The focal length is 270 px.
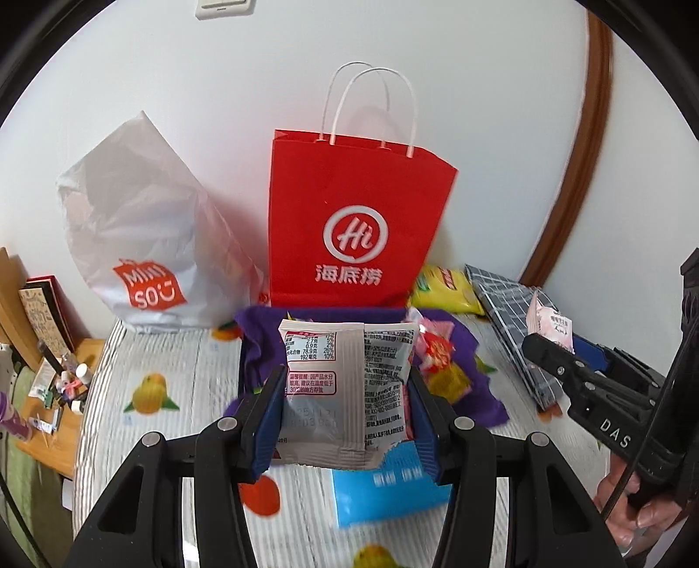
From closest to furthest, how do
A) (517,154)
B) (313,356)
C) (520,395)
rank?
1. (313,356)
2. (520,395)
3. (517,154)

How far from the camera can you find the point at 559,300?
55.7 cm

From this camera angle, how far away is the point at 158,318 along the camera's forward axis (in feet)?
1.040

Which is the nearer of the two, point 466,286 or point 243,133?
point 243,133

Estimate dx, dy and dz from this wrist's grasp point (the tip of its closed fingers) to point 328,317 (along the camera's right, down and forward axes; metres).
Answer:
(-0.024, -0.013, 0.272)

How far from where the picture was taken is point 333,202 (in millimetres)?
304

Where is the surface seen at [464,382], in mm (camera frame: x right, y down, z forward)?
(150, 98, 303)

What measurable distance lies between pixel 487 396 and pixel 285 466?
0.278 metres

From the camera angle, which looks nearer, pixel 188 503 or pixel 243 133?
pixel 188 503

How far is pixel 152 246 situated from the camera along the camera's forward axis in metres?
0.230

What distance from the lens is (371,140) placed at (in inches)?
13.29

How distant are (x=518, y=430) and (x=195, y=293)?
502mm

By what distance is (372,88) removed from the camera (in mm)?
313

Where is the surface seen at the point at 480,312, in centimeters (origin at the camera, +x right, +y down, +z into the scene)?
(27.6, 1.8, 49.8)

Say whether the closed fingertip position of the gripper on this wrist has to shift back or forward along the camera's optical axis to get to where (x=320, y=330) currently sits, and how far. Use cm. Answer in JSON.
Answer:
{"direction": "back", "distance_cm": 2.1}

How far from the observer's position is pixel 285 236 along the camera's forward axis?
32.5 centimetres

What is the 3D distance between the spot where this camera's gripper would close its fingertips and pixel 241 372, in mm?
214

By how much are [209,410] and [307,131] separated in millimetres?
412

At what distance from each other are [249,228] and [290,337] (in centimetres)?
37.5

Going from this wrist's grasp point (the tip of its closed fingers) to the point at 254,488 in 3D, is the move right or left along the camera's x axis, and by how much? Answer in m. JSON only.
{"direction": "left", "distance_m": 0.096}

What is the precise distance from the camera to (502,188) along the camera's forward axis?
1.534 ft

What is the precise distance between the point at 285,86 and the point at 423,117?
0.750 ft

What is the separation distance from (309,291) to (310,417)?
30.3 cm

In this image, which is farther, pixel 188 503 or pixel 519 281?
pixel 519 281

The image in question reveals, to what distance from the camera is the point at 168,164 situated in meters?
0.210

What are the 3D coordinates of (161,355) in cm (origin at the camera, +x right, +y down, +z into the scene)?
(-26.6, 7.5, 32.0)

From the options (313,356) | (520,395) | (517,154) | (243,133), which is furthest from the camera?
(517,154)
